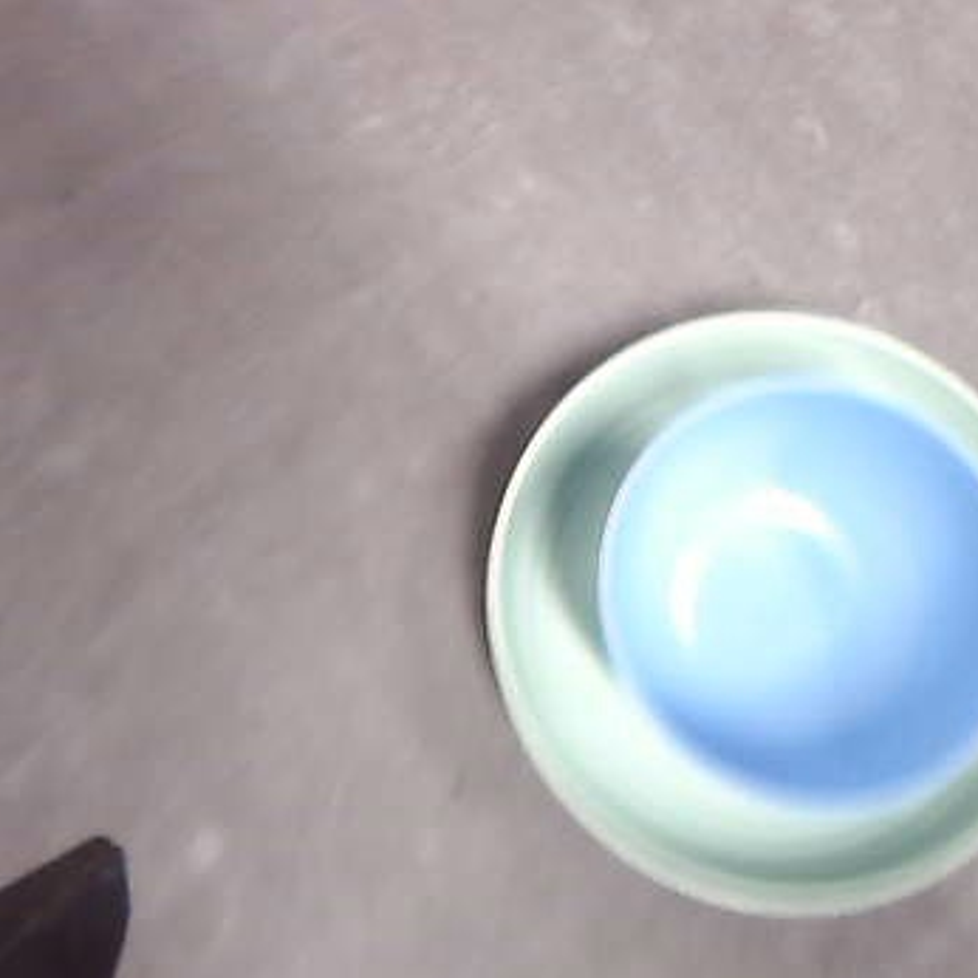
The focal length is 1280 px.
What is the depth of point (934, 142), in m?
0.49
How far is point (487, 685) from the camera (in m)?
0.43
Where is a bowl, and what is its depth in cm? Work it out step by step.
Position in the image: (739, 840)
Edge pixels: (782, 312), (782, 914)
Apparent size = 914 - 312 = 602 px
True size ≈ 20.1 cm
Depth = focal length · true size / apparent size = 1280 · 20.1 / 602 = 42.7 cm
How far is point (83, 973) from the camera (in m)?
0.11
